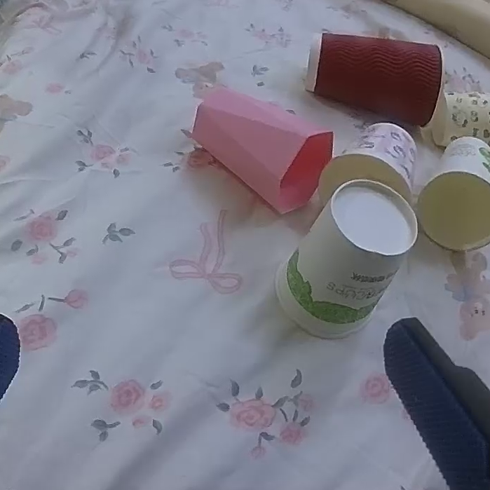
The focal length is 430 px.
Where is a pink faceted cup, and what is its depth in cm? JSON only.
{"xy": [261, 157], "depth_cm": 28.5}
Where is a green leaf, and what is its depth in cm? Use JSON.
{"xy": [465, 195], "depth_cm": 26.9}
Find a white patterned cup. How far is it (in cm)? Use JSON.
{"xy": [373, 167], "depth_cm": 27.1}
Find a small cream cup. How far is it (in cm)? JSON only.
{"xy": [475, 122], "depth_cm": 33.8}
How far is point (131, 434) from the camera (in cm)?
19.8
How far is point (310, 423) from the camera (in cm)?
21.3
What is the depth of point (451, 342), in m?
0.245
